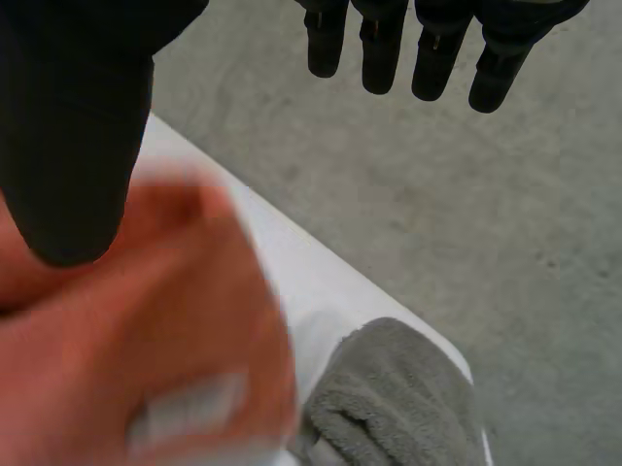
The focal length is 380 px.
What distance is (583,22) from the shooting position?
52.9 cm

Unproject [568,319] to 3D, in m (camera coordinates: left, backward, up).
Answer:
(-0.425, -0.619, -0.147)

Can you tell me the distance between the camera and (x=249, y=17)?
2.137ft

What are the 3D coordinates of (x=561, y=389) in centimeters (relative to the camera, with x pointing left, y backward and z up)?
(-43.2, -64.6, -27.3)

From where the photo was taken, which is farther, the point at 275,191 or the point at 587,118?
the point at 275,191

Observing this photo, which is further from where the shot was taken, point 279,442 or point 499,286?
point 499,286

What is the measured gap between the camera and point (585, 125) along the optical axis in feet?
1.819

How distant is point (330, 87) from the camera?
2.101 feet

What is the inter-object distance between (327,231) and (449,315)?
10.26 inches

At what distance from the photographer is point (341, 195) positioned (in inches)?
26.60

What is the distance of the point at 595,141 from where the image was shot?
555mm

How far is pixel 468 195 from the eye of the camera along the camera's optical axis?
2.031ft

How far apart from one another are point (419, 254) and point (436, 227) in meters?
0.056

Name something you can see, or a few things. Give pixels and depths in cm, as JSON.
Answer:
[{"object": "grey towel", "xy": [389, 393], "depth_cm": 30.0}]

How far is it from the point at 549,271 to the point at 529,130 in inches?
8.92

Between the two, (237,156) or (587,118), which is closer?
(587,118)

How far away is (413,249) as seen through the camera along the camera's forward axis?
2.172 feet

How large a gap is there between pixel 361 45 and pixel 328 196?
0.830 feet
